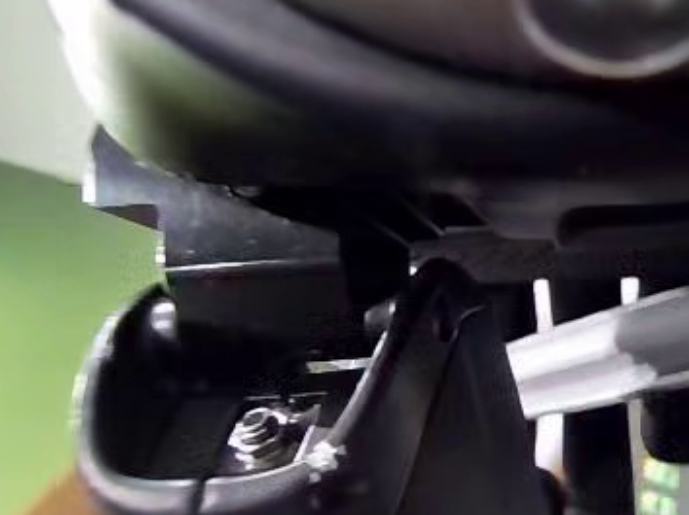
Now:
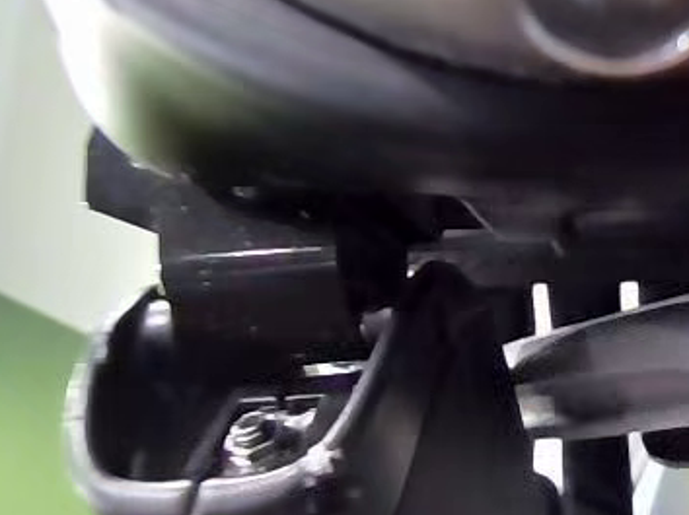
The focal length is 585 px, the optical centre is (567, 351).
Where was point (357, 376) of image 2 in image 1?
moved
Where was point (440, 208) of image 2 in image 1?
on the gripper
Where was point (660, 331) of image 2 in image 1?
moved
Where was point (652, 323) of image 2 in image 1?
moved
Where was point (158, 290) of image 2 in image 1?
on the gripper
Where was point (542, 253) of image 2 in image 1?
on the gripper
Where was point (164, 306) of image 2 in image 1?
on the gripper
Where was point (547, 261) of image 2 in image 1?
on the gripper
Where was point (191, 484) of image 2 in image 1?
on the gripper
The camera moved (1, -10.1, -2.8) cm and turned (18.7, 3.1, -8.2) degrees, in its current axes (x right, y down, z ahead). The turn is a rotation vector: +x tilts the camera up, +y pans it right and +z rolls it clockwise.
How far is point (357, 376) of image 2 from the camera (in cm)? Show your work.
Same point in image 1: it moved, so can't triangulate
Depth by eye ~ 5.9 cm
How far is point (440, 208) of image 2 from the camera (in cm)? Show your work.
Same point in image 1: it moves with the camera, so can't triangulate
Depth by eye ~ 6.1 cm
